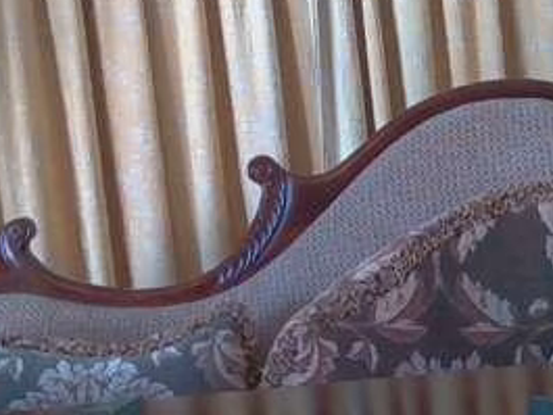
**Question:** So how far away from us is pixel (414, 3) in this picture? (Unit: feet)
**Answer:** 7.5

**Question:** So how far away from us is pixel (499, 182) in this picture? (Unit: feet)
**Answer:** 5.4

**Question:** So how far away from us is pixel (274, 71) in this picture? (Unit: feet)
**Answer:** 7.4

**Question:** So how far away from us is pixel (97, 117) in this picture? (Unit: feet)
**Answer:** 7.7

